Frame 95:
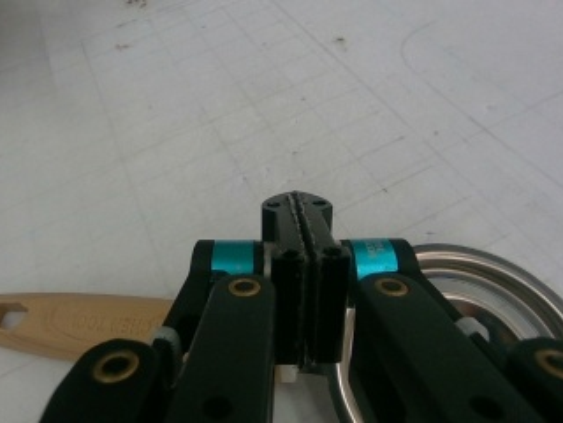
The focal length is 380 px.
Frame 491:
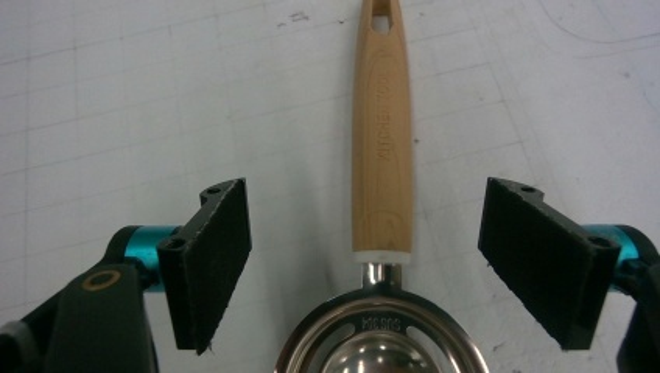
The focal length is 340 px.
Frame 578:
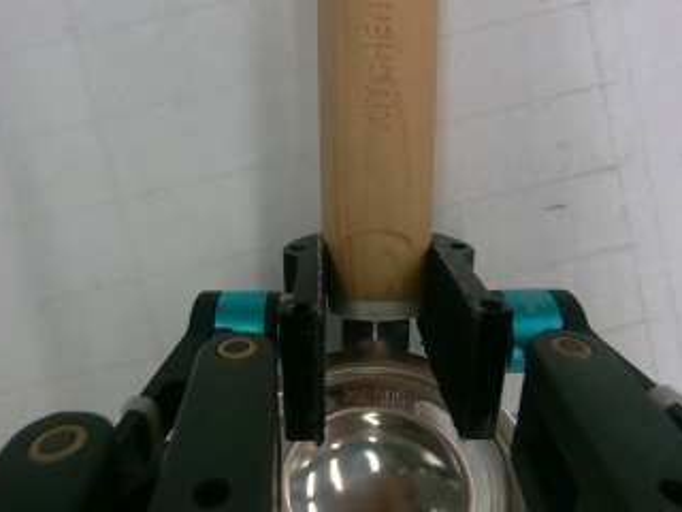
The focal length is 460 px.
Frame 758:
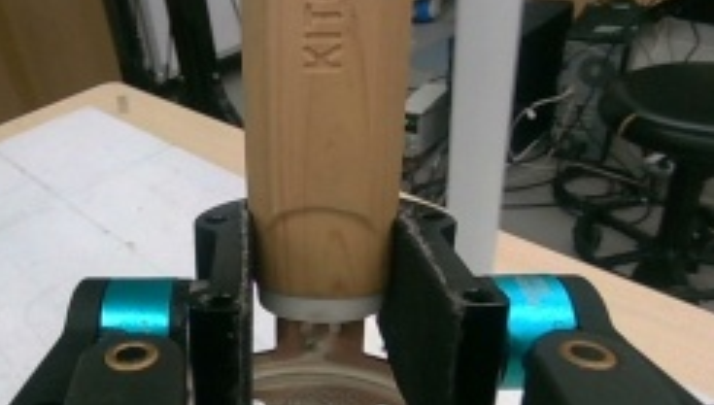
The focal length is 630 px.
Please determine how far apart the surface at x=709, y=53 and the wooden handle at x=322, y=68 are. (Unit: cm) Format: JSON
{"result_cm": 270.5}
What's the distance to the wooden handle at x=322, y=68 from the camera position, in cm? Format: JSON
{"result_cm": 9.3}
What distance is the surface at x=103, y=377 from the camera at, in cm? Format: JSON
{"result_cm": 6.1}
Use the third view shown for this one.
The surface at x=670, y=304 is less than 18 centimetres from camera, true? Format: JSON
{"result": true}
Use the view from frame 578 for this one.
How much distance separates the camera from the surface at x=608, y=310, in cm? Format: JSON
{"result_cm": 11.3}
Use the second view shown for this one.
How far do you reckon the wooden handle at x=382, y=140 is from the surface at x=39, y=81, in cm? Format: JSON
{"result_cm": 17.0}
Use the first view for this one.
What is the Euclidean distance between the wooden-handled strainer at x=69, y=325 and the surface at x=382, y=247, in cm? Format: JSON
{"result_cm": 10.5}
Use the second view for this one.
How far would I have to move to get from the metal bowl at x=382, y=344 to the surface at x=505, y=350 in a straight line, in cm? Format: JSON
{"result_cm": 4.5}
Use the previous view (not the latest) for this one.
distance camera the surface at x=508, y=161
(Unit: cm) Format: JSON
{"result_cm": 11.0}
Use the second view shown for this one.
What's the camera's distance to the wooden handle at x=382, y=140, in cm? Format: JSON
{"result_cm": 12.4}
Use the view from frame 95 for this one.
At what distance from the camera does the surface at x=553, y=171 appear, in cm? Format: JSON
{"result_cm": 15.8}
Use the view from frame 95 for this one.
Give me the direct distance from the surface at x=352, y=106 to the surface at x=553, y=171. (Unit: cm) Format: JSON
{"result_cm": 8.7}
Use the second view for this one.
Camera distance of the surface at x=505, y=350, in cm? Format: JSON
{"result_cm": 12.0}
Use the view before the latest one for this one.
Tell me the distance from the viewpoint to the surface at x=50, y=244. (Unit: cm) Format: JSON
{"result_cm": 11.0}
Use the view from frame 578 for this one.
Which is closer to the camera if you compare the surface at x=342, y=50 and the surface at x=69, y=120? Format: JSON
{"result": "surface at x=342, y=50"}
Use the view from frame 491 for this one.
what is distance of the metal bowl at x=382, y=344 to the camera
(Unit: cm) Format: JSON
{"result_cm": 11.7}
